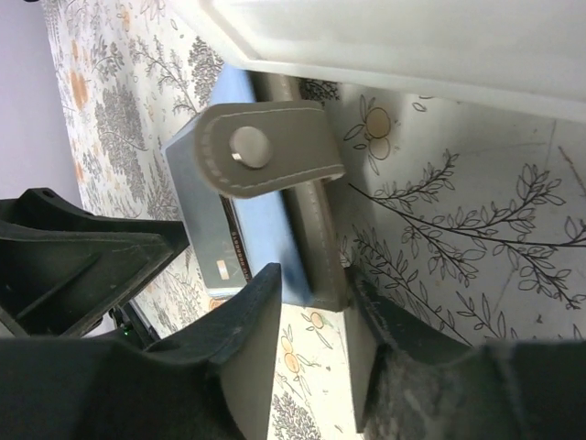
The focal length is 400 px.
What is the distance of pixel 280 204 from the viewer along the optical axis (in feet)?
0.448

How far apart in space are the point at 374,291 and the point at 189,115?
0.171 m

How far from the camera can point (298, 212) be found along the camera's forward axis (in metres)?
0.133

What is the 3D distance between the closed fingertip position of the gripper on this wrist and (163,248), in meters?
0.099

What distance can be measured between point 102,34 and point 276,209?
295mm

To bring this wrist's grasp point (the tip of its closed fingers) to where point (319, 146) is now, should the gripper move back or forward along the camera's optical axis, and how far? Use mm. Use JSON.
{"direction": "back", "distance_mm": 30}

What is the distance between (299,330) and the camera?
0.630ft

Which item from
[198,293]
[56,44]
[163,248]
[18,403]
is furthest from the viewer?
[56,44]

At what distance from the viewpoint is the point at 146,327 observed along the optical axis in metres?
0.458

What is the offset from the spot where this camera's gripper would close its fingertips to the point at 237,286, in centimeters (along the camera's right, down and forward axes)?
(-3.3, 1.1, 3.9)

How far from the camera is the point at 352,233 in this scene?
0.146m

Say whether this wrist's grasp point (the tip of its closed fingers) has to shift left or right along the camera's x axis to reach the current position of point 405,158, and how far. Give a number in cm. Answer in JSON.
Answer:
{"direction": "right", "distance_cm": 2.7}

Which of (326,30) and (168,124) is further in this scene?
(168,124)

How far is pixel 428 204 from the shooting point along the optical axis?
116mm

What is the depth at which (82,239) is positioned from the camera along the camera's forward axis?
0.686 ft

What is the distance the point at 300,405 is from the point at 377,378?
16.3 cm

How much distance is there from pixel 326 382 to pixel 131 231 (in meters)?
0.163

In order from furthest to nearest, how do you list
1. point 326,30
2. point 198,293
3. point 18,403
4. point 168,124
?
point 198,293, point 168,124, point 326,30, point 18,403

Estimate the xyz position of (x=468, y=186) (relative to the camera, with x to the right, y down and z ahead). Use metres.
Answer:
(0.047, -0.009, 0.105)

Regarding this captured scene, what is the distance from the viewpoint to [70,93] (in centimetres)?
50.7

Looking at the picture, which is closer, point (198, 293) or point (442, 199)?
point (442, 199)

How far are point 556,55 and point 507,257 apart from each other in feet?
0.206

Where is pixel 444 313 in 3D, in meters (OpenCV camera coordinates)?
(0.047, 0.029, 0.120)

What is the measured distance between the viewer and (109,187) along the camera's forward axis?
1.470 feet

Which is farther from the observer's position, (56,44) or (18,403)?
(56,44)

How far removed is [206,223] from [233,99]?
73 mm

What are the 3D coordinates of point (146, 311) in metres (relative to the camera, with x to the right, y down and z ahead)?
(-0.162, 0.101, 0.444)
